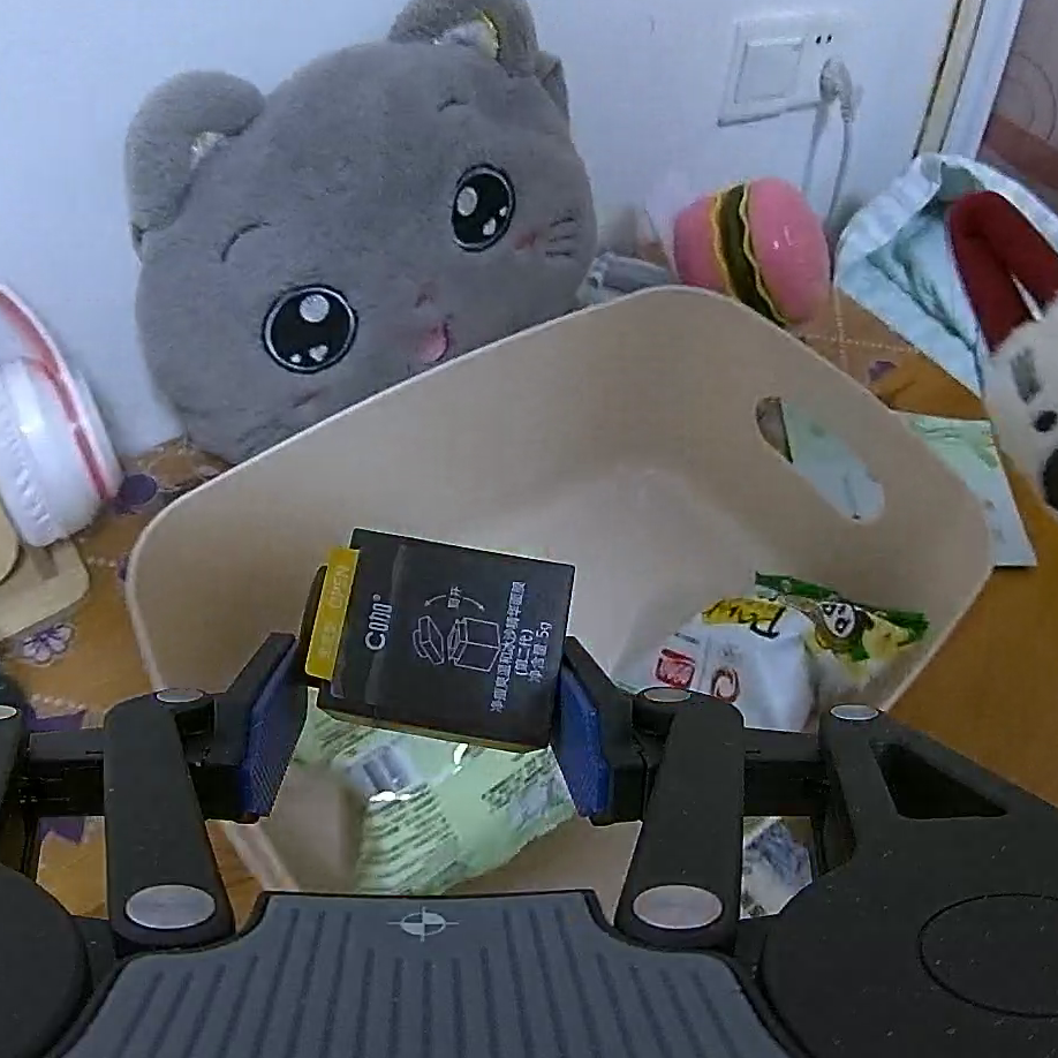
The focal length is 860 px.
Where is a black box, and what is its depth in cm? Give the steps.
Location: (446, 636)
Edges: (307, 618), (561, 661)
Size in pixels = √((561 − 307)² + (661 − 618)²) = 258 px
True size ≈ 3.9 cm
Depth = focal length × true size ÷ size in pixels = 860 × 3.9 ÷ 258 = 13.0 cm
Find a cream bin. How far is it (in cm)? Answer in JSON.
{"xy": [659, 354], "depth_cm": 39.6}
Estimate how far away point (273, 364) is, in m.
0.381
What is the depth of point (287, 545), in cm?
33.6
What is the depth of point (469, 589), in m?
0.132
